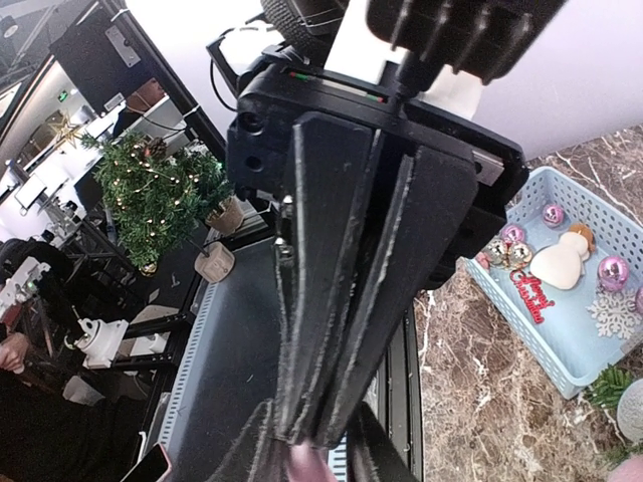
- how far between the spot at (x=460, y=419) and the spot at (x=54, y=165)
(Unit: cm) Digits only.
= 369.6
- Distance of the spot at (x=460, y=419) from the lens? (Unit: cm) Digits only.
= 35.4
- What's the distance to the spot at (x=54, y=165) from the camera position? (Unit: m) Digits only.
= 2.672
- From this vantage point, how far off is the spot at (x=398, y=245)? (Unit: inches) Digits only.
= 3.1
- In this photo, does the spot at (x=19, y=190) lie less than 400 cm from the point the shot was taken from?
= yes
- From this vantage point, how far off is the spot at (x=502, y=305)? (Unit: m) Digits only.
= 0.388
